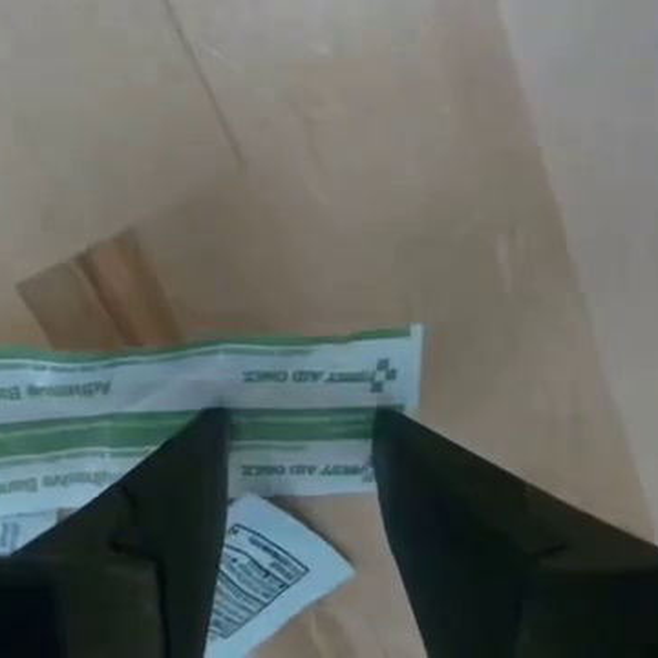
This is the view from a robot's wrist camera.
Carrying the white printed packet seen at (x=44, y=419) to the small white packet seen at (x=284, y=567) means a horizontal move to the right in the frame.
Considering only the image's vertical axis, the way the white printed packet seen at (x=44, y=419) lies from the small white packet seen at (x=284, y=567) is up.
